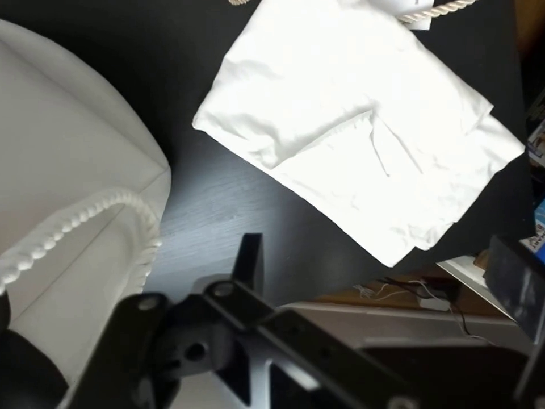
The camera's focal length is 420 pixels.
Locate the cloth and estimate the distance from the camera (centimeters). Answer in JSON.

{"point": [360, 108], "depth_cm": 53}

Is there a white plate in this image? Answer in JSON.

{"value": false}

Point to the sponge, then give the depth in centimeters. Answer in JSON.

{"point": null, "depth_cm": null}

